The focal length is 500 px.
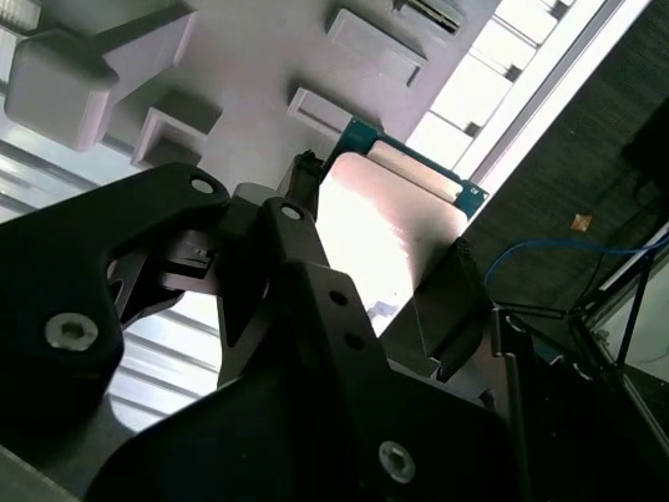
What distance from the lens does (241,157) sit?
0.32 meters

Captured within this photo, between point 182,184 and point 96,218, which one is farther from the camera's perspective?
point 182,184

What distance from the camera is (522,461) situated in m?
0.07

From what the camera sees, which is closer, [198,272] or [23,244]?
[23,244]

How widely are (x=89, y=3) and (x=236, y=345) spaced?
0.823 feet

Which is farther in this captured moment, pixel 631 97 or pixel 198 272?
pixel 631 97

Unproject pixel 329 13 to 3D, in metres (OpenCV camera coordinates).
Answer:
(-0.003, -0.130, 0.269)

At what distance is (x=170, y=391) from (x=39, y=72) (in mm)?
348

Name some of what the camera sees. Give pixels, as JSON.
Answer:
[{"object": "blue cable", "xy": [562, 243]}]

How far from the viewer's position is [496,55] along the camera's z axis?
286 millimetres

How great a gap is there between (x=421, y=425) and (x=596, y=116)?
1.25m

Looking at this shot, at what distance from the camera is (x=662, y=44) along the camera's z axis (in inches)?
41.17

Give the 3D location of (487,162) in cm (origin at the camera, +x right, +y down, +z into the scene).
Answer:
(10.0, -5.8, 32.1)

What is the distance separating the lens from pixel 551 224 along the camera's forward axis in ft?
4.21

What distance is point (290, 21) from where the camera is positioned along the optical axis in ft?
0.89

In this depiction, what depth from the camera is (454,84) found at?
0.29 metres

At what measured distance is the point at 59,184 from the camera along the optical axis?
0.33m

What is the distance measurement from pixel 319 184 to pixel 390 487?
0.314 ft
